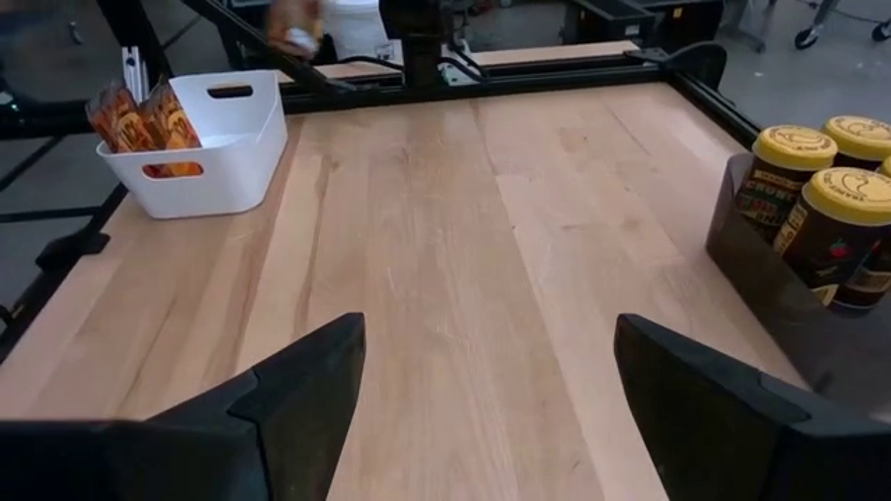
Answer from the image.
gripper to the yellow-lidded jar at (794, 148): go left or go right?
right
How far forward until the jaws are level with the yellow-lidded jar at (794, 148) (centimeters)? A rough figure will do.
22
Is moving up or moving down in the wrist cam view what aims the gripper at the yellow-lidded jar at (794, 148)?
up
